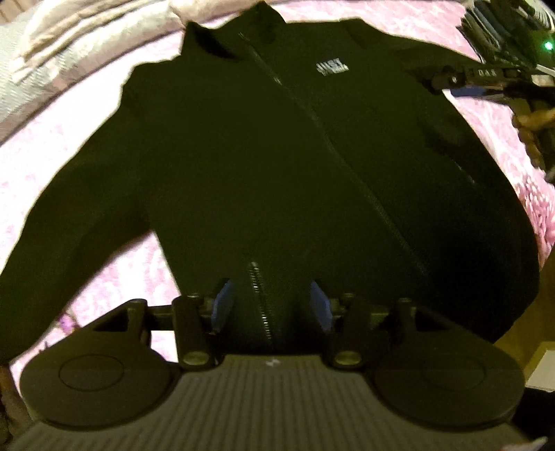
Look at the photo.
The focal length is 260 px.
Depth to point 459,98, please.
13 inches
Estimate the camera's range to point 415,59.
13 inches
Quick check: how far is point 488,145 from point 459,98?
4 inches
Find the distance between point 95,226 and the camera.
10 inches
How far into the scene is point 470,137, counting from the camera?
12 inches
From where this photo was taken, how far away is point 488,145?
12 inches
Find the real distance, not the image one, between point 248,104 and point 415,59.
12 inches
